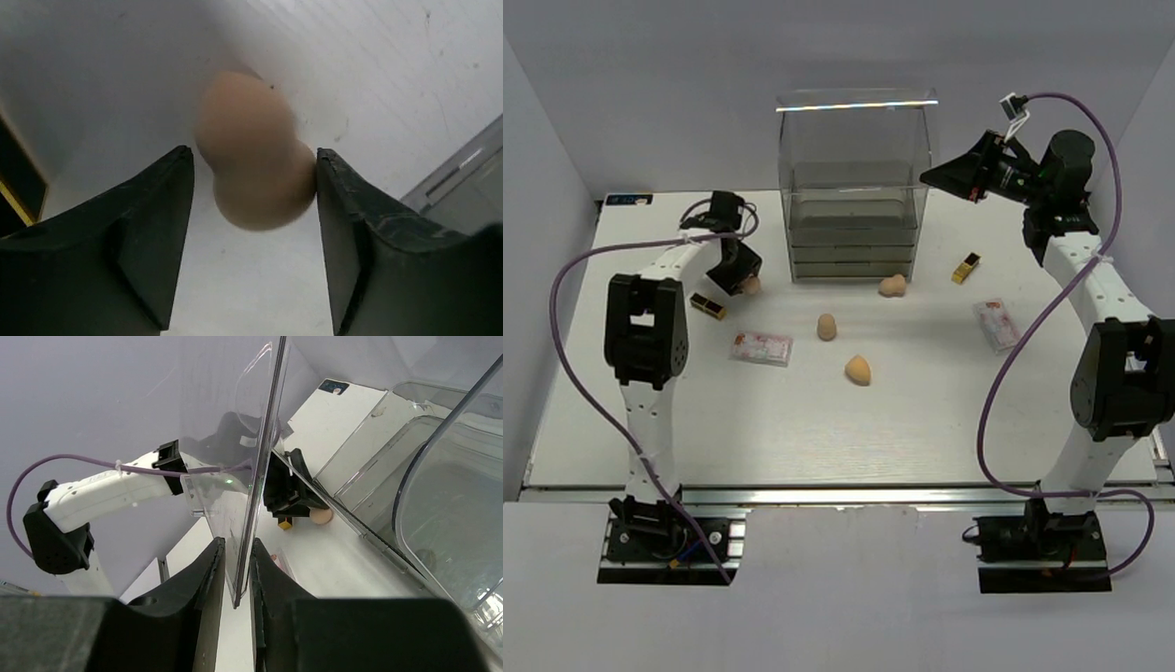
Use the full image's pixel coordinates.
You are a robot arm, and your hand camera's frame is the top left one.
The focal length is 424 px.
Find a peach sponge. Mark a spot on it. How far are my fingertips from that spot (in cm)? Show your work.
Where the fingertips would meet: at (253, 157), depth ≈ 14.9 cm
Peach sponge: at (246, 127), depth ≈ 13.4 cm
Ahead = object depth - fingertip depth = 13.4 - 14.9 = -1.5 cm
Right of the fingertips ≈ -0.2 cm
Down from the fingertips ≈ -1.1 cm
Total distance = √(ahead² + right² + down²) = √((-1.5)² + (-0.2)² + (-1.1)²) = 1.9 cm
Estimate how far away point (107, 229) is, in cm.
7.7
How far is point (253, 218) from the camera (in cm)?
14.0
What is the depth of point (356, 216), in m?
0.08
